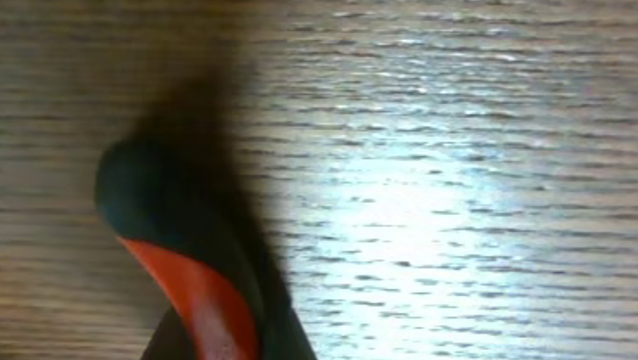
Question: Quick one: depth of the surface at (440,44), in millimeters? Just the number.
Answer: 75

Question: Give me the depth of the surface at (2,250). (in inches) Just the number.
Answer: 3.4

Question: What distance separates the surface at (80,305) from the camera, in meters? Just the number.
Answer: 0.094

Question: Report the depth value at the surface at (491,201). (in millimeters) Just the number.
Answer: 91

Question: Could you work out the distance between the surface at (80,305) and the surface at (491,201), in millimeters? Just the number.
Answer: 69

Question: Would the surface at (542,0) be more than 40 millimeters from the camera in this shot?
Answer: Yes.

